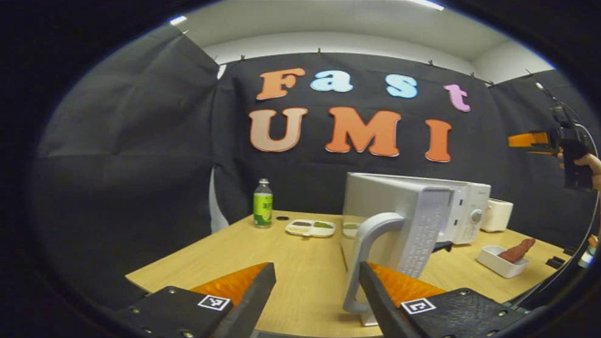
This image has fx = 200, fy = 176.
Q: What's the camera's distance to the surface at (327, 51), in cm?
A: 111.1cm, roughly.
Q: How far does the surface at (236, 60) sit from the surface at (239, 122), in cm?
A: Close to 64.9cm.
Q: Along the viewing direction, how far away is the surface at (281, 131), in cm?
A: Its depth is about 105.3cm.
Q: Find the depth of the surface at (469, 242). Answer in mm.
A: Maybe 435mm.
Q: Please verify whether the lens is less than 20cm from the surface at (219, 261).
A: nope
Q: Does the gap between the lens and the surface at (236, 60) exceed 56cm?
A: yep
